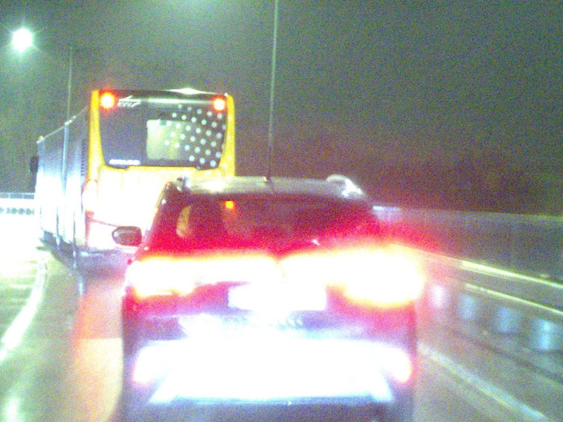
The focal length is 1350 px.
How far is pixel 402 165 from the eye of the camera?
272 inches

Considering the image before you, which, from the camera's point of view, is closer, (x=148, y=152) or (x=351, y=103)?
(x=351, y=103)

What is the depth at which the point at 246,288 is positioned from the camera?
6.92 metres

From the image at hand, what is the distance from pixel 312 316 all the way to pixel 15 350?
19.2ft

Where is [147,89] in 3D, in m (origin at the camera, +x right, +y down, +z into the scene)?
(-2.16, -1.95, 21.77)

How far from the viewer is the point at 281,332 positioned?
692 cm

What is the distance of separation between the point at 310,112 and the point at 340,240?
2.22ft

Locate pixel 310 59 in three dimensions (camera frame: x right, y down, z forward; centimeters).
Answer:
(15, -79, 699)

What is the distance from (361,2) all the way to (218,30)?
2.45 ft

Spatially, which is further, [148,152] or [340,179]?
[148,152]

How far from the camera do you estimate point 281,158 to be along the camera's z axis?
7.05m

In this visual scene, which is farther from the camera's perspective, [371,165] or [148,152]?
[148,152]

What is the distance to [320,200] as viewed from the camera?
7.03 metres

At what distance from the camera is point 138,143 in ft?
71.9

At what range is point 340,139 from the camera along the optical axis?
6913mm

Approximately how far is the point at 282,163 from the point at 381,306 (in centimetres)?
91

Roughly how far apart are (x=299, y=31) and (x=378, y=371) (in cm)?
179

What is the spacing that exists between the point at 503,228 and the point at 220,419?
1600 cm

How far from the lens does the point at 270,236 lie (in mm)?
6949

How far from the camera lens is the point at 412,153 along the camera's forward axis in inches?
277

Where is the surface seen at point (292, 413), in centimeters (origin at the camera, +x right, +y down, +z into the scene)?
(5, 102, 684)
